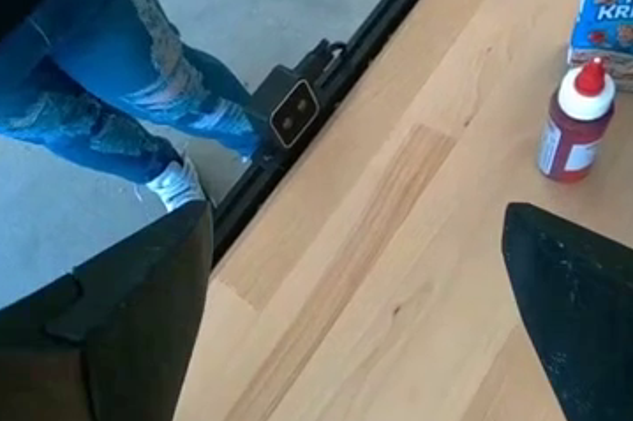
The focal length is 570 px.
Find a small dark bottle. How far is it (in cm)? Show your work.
Pixel: (580, 113)
Opposite edges: (548, 111), (604, 126)
Size in pixels = sqrt((604 - 548)^2 + (126 - 111)^2) = 58 px
Real size: about 3.1 cm
Depth = focal length * real size / size in pixels = 570 * 3.1 / 58 = 30.5 cm
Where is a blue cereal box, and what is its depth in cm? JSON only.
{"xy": [616, 36], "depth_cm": 36.2}
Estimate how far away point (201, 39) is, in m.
1.684
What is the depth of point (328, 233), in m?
0.410
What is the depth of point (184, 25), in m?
1.730
